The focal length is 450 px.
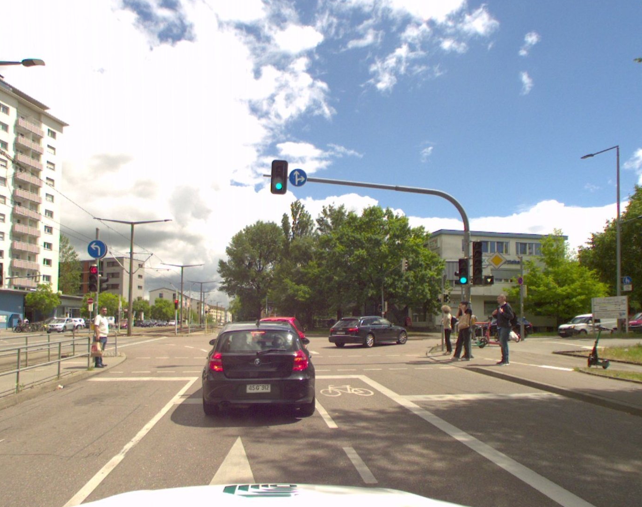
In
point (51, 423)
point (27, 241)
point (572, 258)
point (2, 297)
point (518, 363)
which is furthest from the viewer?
point (27, 241)

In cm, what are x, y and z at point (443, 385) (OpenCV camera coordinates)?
(245, 271, 956)

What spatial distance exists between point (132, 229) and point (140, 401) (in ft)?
107

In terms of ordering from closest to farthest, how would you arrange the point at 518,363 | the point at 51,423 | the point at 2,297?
the point at 51,423, the point at 518,363, the point at 2,297

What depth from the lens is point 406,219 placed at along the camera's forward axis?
46.8m

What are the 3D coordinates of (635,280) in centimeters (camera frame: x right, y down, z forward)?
(1676, 170, 2758)

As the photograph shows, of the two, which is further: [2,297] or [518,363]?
[2,297]

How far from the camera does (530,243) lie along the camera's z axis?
5319 cm

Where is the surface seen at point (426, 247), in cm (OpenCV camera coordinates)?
(1020, -32, 4853)

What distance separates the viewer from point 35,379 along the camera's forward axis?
9422mm

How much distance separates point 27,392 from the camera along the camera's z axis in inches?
294

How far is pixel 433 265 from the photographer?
1939 inches

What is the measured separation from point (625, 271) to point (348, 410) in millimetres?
27306

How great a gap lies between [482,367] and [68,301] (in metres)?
76.2

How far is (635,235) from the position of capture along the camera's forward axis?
27.4 m

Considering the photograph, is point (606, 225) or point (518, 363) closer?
point (518, 363)

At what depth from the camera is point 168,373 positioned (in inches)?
437

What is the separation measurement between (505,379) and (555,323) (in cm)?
4857

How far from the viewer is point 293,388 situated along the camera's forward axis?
6.14 m

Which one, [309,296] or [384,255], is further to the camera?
[309,296]

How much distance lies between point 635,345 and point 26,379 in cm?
2265

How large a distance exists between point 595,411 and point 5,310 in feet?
235

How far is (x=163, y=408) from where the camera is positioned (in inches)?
267
